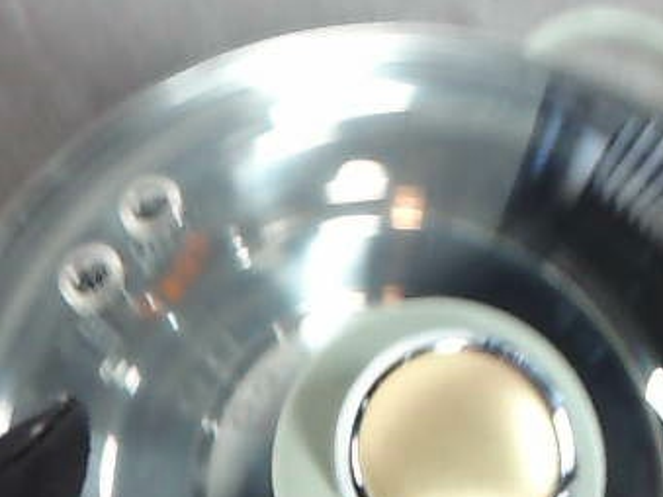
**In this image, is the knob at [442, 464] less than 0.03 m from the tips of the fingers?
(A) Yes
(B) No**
B

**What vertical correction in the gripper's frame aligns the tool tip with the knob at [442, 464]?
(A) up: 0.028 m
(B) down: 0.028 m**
B

